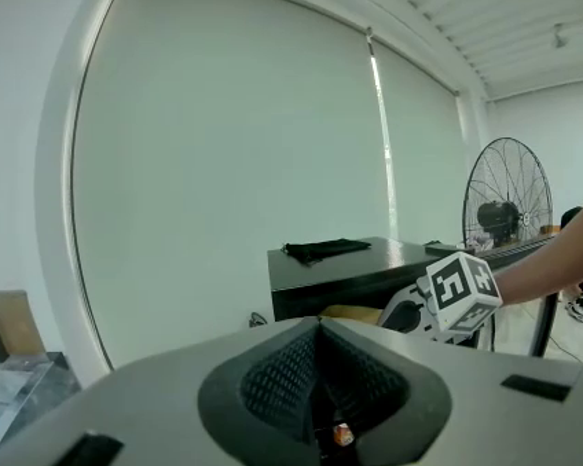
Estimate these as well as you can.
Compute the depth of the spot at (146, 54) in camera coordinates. 27.2 in.
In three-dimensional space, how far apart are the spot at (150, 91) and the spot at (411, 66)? 96.3 in.
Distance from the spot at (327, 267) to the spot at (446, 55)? 122.9 in.
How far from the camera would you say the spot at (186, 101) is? 32.5 in.
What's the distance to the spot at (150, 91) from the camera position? 29.1 in.
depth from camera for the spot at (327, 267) 15.5 in.
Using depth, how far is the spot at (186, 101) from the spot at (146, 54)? 13.2 in.
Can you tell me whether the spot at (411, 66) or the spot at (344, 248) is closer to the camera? The spot at (344, 248).
